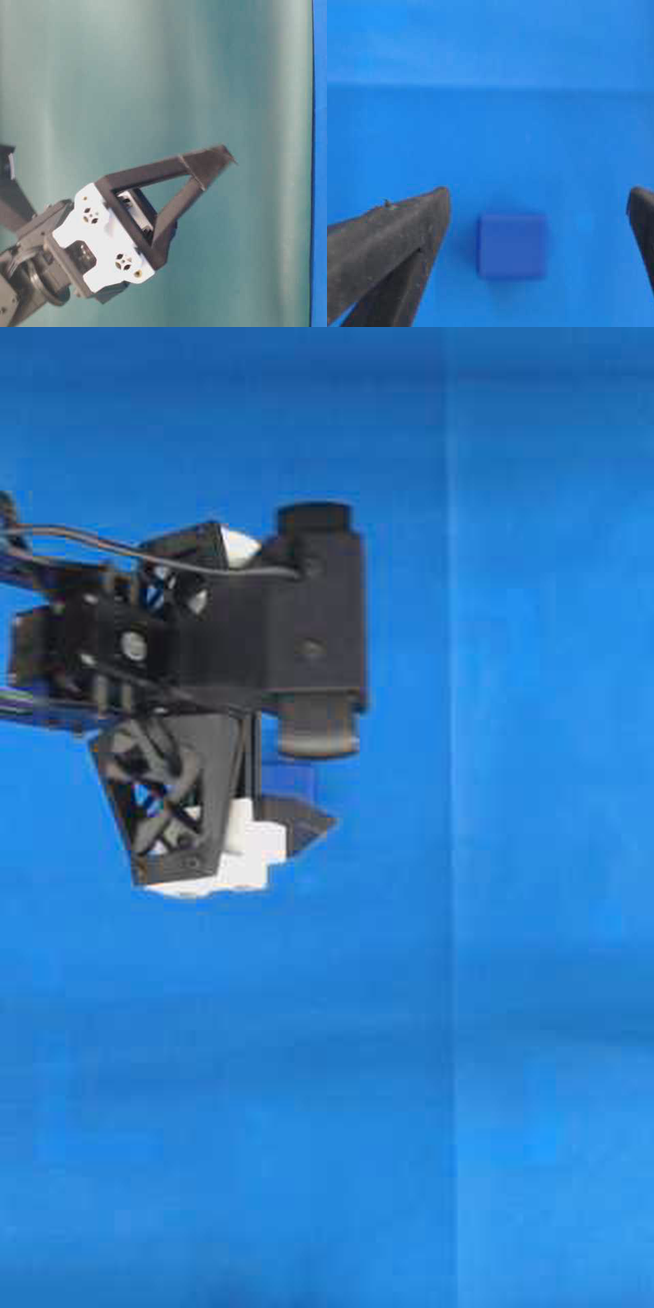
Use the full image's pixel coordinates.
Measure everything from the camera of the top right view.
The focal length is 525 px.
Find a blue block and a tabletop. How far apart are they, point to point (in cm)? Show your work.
Blue block: pixel (511, 246), depth ~ 29.0 cm
Tabletop: pixel (604, 109), depth ~ 34.3 cm
Gap across the image ~ 10.1 cm
Depth gap = 34.3 - 29.0 = 5.3 cm
Straight-line distance = sqrt(gap across the image**2 + depth gap**2) = sqrt(10.1**2 + 5.3**2) = 11.4 cm
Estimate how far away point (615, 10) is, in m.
0.35
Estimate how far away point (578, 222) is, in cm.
33.6
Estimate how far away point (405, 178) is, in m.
0.33
